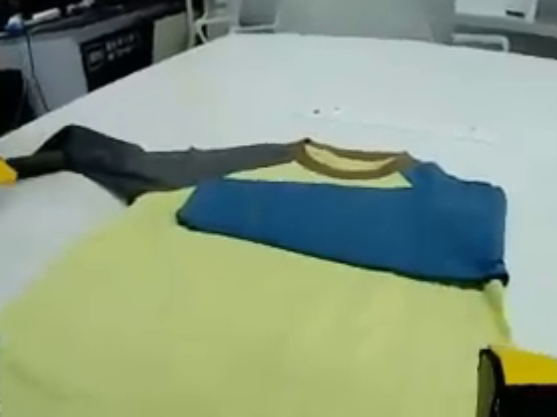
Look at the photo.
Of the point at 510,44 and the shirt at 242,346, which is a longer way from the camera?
The point at 510,44
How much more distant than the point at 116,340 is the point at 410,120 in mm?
301 mm
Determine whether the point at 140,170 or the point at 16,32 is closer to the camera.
The point at 140,170
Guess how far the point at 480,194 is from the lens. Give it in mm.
382 mm
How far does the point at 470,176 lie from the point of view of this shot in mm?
429 mm
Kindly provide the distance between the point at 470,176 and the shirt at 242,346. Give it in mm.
311 mm
